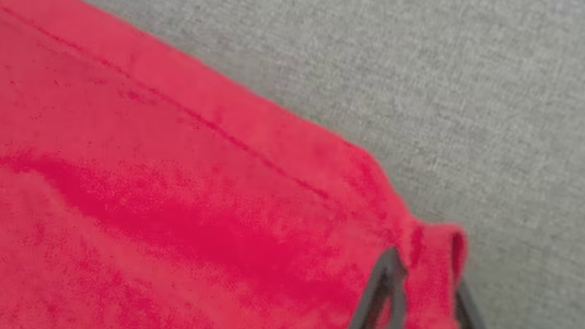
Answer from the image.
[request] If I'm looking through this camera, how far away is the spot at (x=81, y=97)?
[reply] 7.0 in
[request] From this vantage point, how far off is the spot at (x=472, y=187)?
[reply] 5.8 in
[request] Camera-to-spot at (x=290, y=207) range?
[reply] 6.0 in
